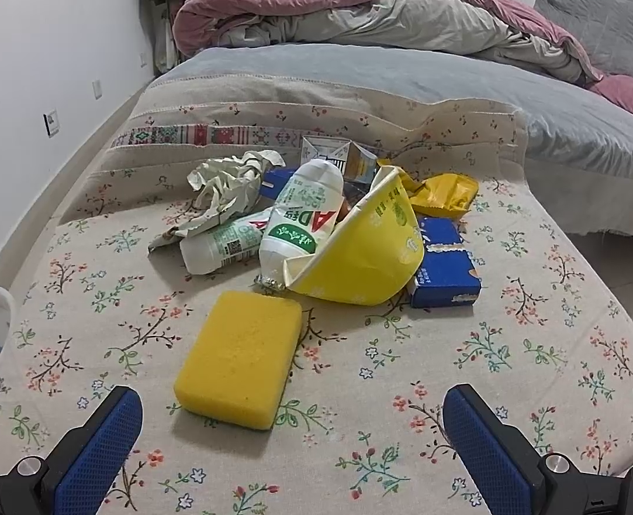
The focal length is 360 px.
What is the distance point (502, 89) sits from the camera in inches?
23.12

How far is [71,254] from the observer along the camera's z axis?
0.321m

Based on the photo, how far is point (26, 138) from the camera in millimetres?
830

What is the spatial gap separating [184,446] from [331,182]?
0.737ft

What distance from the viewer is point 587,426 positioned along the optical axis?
191mm

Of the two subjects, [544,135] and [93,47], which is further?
[93,47]

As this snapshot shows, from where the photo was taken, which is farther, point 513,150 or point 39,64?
point 39,64

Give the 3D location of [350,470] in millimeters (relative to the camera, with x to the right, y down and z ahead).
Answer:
(21, 121, 182)

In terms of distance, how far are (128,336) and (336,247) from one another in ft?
0.563

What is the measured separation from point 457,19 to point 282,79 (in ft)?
3.437

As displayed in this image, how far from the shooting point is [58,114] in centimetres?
102.2

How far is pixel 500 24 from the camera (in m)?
1.052

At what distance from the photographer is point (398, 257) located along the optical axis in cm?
26.1

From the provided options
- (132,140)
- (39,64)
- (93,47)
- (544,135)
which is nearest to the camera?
(132,140)

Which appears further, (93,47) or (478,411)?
(93,47)

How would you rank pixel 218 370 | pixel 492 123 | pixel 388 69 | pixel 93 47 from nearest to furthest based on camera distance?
pixel 218 370, pixel 492 123, pixel 388 69, pixel 93 47

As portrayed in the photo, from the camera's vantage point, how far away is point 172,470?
0.571 ft

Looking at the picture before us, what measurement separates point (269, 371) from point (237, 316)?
0.154 ft

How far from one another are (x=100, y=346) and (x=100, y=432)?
0.201 m

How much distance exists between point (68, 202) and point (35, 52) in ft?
1.916

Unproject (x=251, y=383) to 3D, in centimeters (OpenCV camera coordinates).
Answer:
(-3.6, 7.0, 19.1)

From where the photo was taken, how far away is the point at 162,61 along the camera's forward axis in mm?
2258

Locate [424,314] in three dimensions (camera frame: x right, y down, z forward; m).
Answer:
(0.086, 0.044, 0.274)
